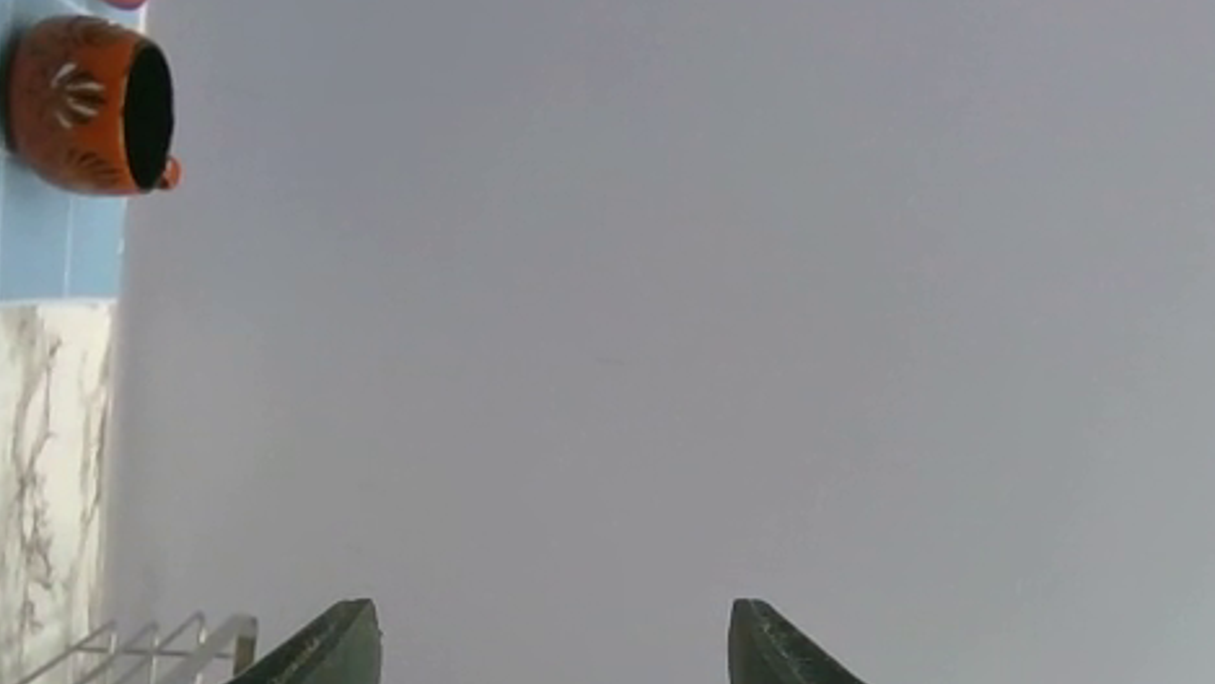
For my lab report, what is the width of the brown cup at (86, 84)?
3.2 in
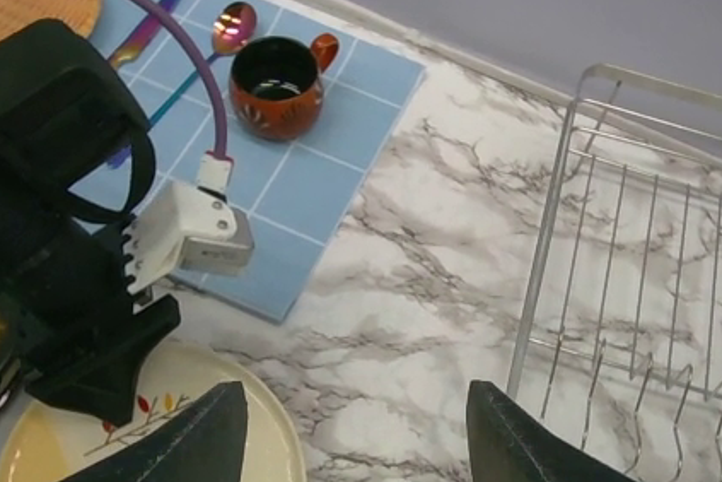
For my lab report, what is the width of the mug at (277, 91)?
3.2 in
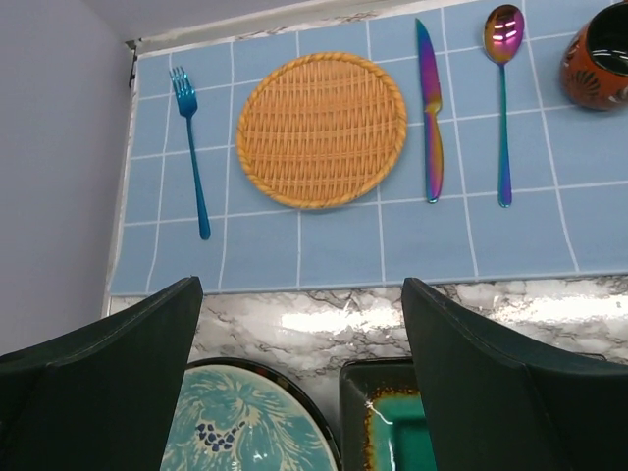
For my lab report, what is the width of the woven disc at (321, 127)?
6.9 in
